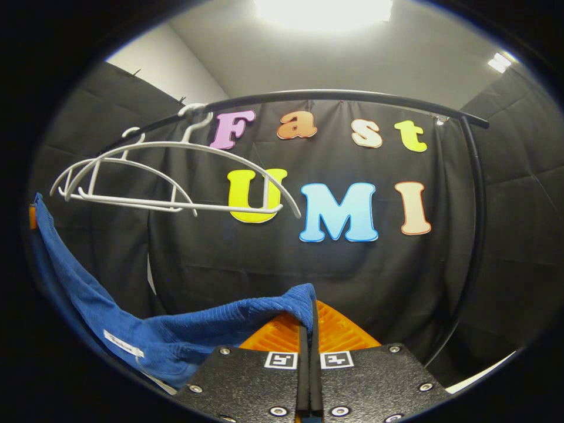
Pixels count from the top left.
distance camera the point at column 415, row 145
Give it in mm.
793
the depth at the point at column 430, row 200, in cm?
71.6
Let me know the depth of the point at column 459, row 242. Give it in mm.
548
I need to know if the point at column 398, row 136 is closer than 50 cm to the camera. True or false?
False.
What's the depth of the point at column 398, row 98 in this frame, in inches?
6.4
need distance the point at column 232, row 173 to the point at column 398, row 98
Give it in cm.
91.0
